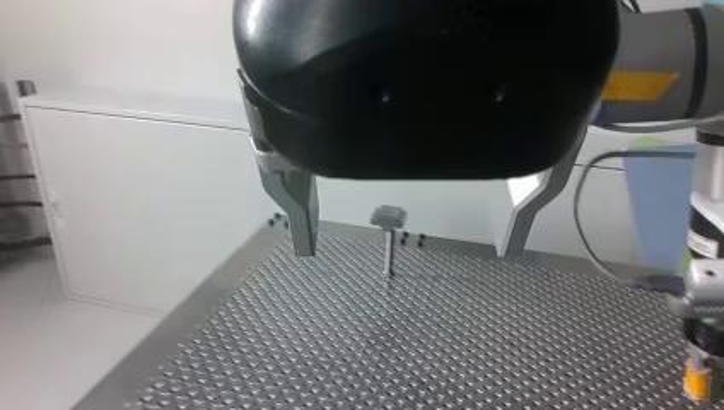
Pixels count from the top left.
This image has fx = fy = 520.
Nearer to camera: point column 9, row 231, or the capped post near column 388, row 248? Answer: When point column 9, row 231 and the capped post near column 388, row 248 are compared by distance to the camera, the closer is the capped post near column 388, row 248.
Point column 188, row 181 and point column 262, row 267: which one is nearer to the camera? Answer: Between point column 262, row 267 and point column 188, row 181, the nearer to the camera turns out to be point column 262, row 267.
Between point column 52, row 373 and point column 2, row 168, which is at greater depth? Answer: Between point column 52, row 373 and point column 2, row 168, the one lying at greater depth is point column 2, row 168.
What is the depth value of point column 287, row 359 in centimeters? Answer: Along the camera's viewing axis, point column 287, row 359 is 60 centimeters out.
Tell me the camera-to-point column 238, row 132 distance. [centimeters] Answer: The camera is separated from point column 238, row 132 by 139 centimeters.
